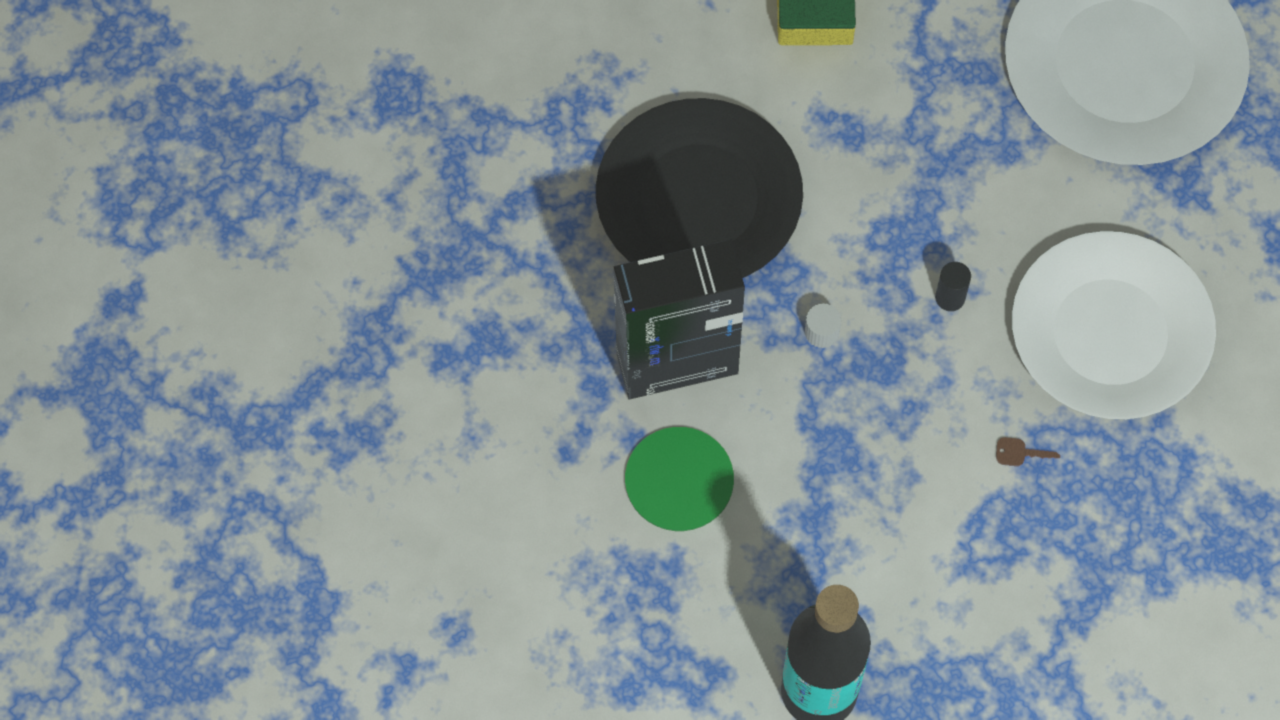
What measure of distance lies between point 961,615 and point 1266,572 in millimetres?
244

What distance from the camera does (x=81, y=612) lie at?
2.17 meters

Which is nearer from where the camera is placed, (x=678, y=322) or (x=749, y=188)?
(x=678, y=322)

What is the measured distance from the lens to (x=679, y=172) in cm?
229.9

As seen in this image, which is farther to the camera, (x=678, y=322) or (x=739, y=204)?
(x=739, y=204)

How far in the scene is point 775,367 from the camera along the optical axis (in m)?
2.24

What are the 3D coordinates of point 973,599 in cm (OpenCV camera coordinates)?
(26.2, 18.8, 216.5)

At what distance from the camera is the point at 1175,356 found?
223.1cm

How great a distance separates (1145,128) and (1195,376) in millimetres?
229

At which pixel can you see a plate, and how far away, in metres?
(699,183), 2.295 metres

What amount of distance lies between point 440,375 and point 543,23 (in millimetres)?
333

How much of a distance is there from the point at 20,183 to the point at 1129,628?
981mm

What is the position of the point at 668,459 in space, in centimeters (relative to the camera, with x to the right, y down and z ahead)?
(2.3, 8.0, 220.6)

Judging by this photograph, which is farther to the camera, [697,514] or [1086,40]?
[1086,40]

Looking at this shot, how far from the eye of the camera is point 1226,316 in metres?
2.25

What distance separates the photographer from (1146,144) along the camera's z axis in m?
2.30

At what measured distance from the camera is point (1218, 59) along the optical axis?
7.637 feet

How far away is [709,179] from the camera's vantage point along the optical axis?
7.535 feet
